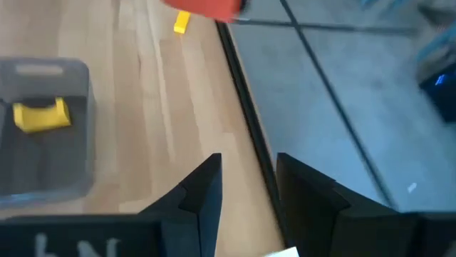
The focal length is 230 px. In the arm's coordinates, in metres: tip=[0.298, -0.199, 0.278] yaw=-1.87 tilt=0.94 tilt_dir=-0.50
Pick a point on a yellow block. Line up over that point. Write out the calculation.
Yellow block: pixel (35, 120)
Going straight down, the gripper lands at: (184, 237)
Gap right in the picture ≈ -0.245 m
Gap up in the picture ≈ 0.149 m
Picture right, in the arm's axes = (cos(yaw), sin(yaw)) = (cos(-1.87), sin(-1.87)) = (-0.295, -0.956)
Picture up, in the arm's axes = (-sin(yaw), cos(yaw)) = (0.956, -0.295)
Move = gap right × picture right + gap up × picture up = -0.245 × (-0.295, -0.956) + 0.149 × (0.956, -0.295) = (0.215, 0.190) m
New position = tip + move = (0.298, -0.199) + (0.215, 0.190) = (0.513, -0.009) m
Length of the move = √(0.215² + 0.190²) = 0.287 m
Lined up already (within 0.02 m)? 0.287 ≥ 0.02, so no
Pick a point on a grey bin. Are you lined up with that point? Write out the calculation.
Grey bin: pixel (46, 157)
Going straight down, the gripper lands at: (184, 237)
Gap right in the picture ≈ -0.219 m
Gap up in the picture ≈ 0.101 m
Picture right, in the arm's axes = (cos(yaw), sin(yaw)) = (cos(-1.87), sin(-1.87)) = (-0.295, -0.956)
Picture up, in the arm's axes = (-sin(yaw), cos(yaw)) = (0.956, -0.295)
Move = gap right × picture right + gap up × picture up = -0.219 × (-0.295, -0.956) + 0.101 × (0.956, -0.295) = (0.161, 0.180) m
New position = tip + move = (0.298, -0.199) + (0.161, 0.180) = (0.459, -0.019) m
Length of the move = √(0.161² + 0.180²) = 0.241 m
Lined up (within 0.02 m)? 0.241 ≥ 0.02, so no
